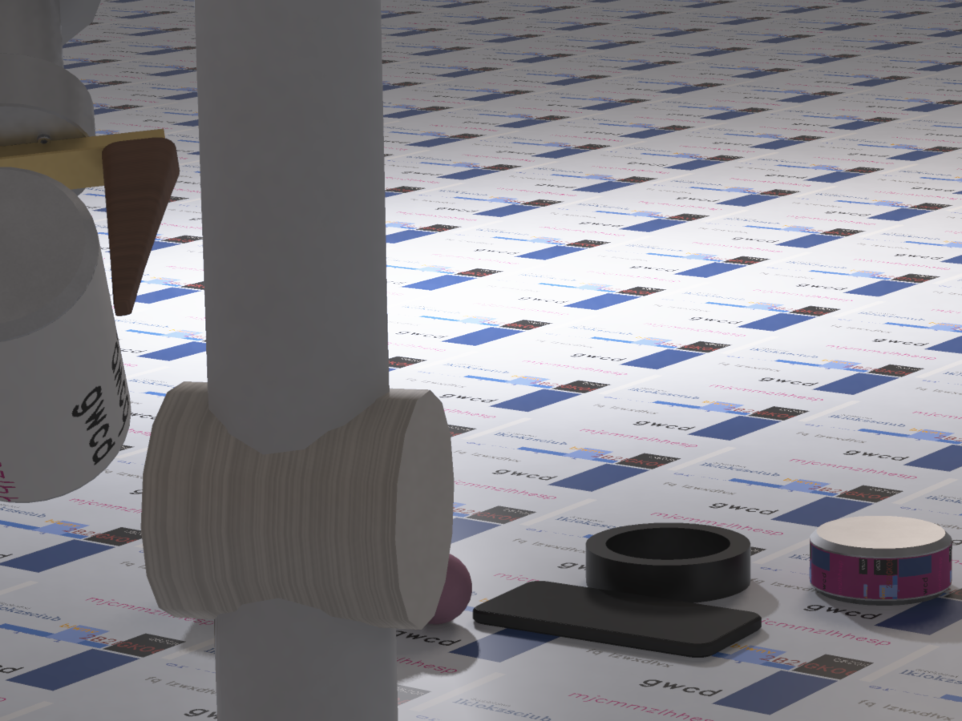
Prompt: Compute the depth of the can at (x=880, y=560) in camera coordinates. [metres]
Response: Looks like 2.00 m.

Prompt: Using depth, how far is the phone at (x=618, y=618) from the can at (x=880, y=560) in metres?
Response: About 0.16 m apart.

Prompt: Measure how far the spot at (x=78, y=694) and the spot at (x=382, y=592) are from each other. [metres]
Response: Just about 0.40 m.

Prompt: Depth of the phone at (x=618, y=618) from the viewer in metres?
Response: Maybe 1.97 m.

